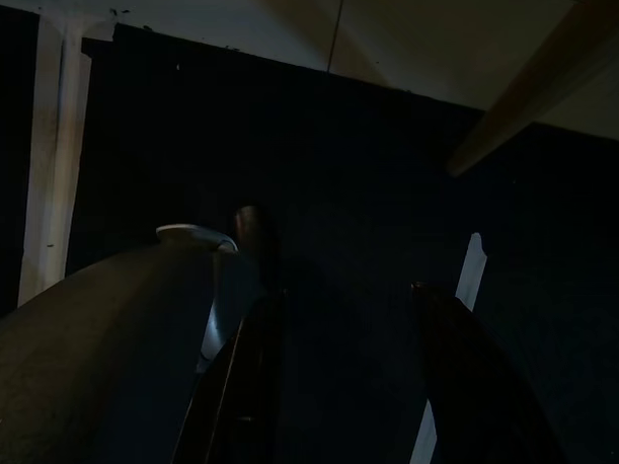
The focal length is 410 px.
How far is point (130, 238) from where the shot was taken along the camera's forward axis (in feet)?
2.087

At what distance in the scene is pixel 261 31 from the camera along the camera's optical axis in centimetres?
58.9

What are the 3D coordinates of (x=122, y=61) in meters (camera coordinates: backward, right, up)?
(-0.599, -0.277, 0.252)

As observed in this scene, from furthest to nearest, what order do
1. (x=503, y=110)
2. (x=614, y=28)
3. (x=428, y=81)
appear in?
(x=428, y=81) > (x=503, y=110) > (x=614, y=28)

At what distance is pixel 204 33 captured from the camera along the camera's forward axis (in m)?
0.590

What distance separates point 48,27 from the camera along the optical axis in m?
0.595

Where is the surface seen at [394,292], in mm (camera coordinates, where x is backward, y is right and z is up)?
(-625, 131, -92)

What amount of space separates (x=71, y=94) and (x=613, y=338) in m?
0.896

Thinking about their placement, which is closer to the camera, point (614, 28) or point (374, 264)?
point (614, 28)

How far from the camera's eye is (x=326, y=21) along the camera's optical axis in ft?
1.916

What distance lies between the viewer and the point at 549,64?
27.6cm

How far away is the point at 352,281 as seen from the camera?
24.69 inches

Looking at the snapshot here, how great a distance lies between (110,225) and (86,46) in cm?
26.7

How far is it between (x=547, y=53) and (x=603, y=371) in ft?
1.834

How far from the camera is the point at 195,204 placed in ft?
2.051

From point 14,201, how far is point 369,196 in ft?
1.799

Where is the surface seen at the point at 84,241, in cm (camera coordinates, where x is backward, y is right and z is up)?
(-64.0, -35.2, -1.5)

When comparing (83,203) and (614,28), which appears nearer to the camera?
(614,28)

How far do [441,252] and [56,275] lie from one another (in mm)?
602

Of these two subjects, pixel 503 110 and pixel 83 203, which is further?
pixel 83 203

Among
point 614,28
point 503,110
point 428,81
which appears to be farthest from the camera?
point 428,81

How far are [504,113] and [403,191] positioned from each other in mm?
250

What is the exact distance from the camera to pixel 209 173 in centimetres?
61.8
